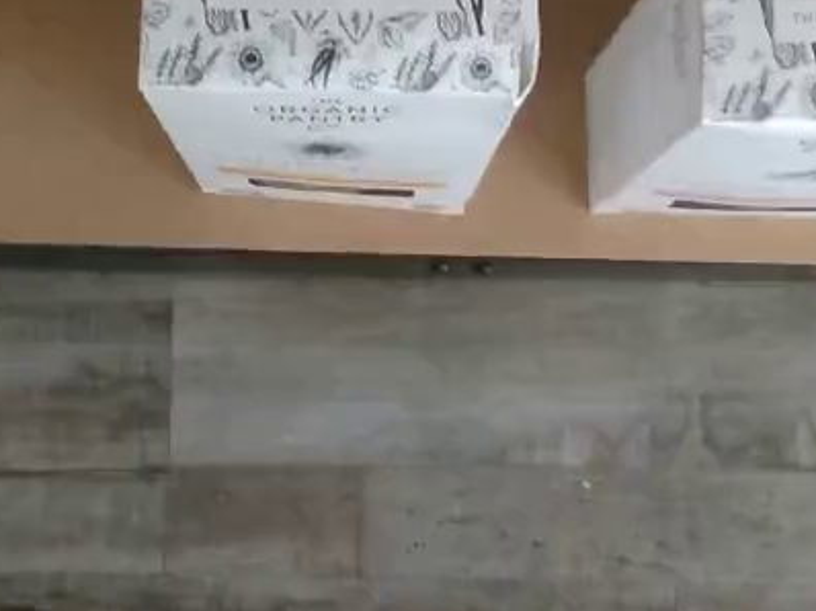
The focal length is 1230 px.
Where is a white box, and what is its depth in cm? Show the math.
Position in the image: (337, 56)
Opposite edges: (141, 44), (536, 66)
Size in pixels = sqrt((536 - 141)^2 + (66 - 44)^2) = 396 px
True size ≈ 12.3 cm
Depth = focal length * true size / size in pixels = 1230 * 12.3 / 396 = 38.2 cm
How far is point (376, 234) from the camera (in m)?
0.560
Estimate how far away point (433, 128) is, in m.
0.416
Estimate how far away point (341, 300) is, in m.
0.628
